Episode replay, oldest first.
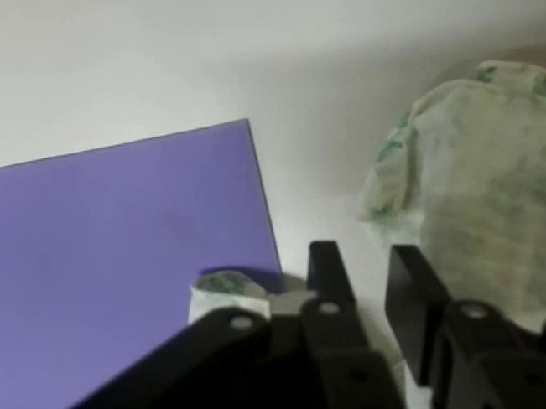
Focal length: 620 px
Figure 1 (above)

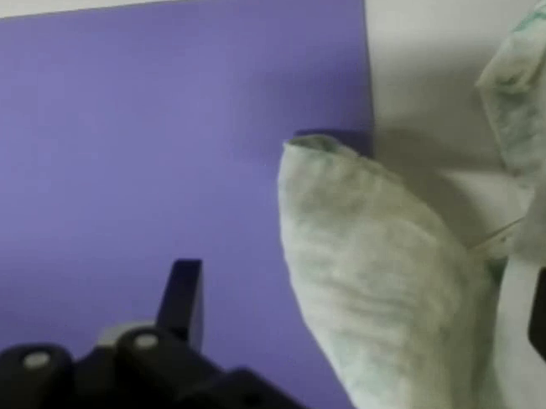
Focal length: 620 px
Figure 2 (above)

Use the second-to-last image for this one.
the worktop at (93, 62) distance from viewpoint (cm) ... 21.7
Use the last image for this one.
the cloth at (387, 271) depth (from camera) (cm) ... 19.7
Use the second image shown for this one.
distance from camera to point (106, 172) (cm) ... 24.9
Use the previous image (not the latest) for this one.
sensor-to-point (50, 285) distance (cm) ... 23.5
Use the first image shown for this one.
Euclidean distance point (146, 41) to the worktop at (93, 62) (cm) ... 2.1
